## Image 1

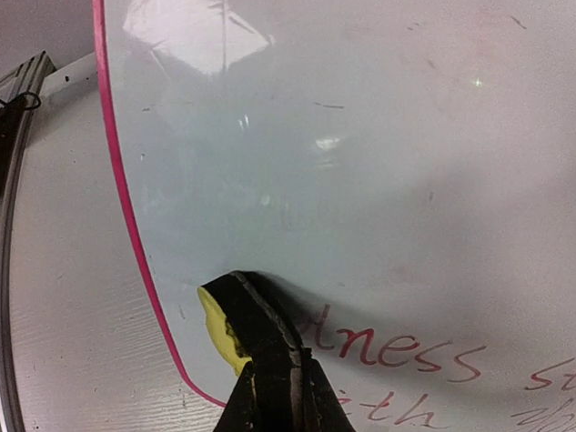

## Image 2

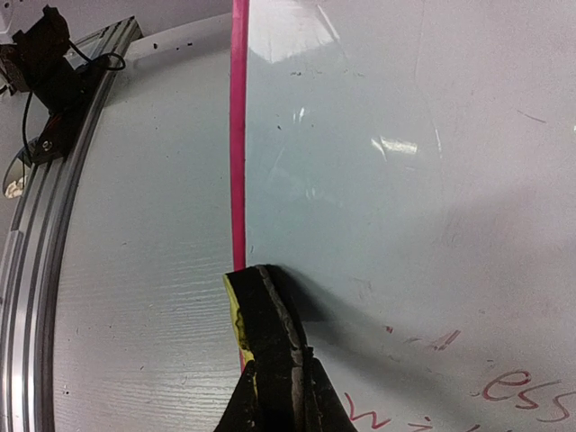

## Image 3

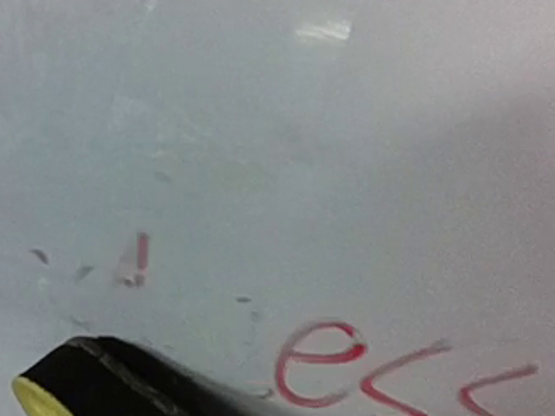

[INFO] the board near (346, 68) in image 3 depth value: 7 cm
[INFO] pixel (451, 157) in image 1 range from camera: 8 cm
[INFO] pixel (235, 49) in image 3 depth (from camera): 7 cm
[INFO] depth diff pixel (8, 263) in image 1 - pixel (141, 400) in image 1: 5 cm
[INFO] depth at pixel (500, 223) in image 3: 7 cm
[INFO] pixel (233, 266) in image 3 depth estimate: 9 cm
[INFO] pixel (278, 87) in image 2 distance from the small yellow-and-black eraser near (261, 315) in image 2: 7 cm
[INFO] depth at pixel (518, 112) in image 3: 7 cm
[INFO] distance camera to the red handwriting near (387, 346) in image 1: 11 cm
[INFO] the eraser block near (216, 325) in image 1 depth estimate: 10 cm
